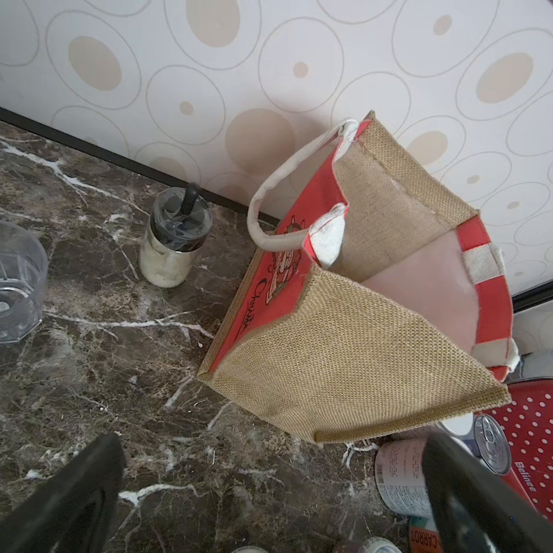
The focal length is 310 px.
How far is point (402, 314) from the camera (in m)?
0.23
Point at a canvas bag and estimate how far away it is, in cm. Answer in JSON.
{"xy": [329, 360], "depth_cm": 27.1}
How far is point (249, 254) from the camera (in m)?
0.49
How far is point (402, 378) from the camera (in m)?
0.26
